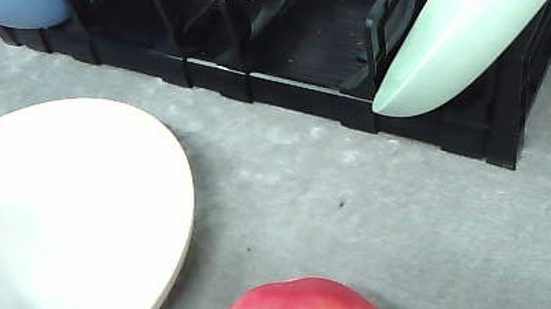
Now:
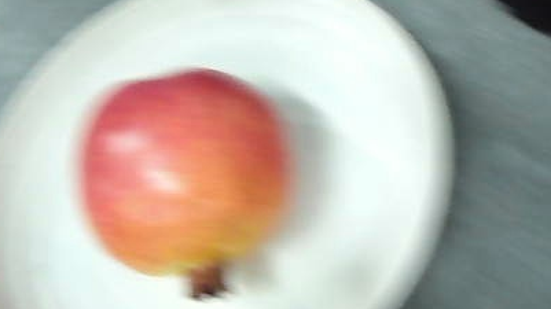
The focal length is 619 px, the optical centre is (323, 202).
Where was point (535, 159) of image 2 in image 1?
[254, 172]
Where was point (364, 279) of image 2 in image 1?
[152, 272]
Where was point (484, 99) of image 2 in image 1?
[216, 148]
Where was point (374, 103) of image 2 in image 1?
[141, 167]
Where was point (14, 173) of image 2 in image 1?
out of view
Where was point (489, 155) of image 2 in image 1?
[226, 178]
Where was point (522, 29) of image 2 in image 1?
[232, 103]
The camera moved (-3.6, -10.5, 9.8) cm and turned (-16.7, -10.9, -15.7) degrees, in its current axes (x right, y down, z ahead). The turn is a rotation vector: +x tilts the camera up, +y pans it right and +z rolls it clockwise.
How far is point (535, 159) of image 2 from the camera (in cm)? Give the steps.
In image 1: (254, 172)
Lens distortion: small
Corrected for the turn = (254, 172) rotated by (16.7, 10.9, 15.7) degrees = (408, -17)
Parallax in y = -17 - 159 = -176 px
Pixels from centre = -17 - 202 = -219 px
Depth = (focal length × move down - pixels from centre × move ahead) / parallax = (619 × (-10.5) - (-219) × 9.8) / (-176) = (-6499.5 - (-2146.2)) / (-176) = -4353.3 / (-176) = 24.7 cm
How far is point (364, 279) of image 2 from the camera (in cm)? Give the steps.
In image 1: (152, 272)
Lens distortion: small
Corrected for the turn = (152, 272) rotated by (16.7, 10.9, 15.7) degrees = (284, 60)
Parallax in y = 60 - 279 = -219 px
Pixels from centre = 60 - 202 = -142 px
Depth = (focal length × move down - pixels from centre × move ahead) / parallax = (619 × (-10.5) - (-142) × 9.8) / (-219) = (-6499.5 - (-1391.6)) / (-219) = -5107.9 / (-219) = 23.3 cm
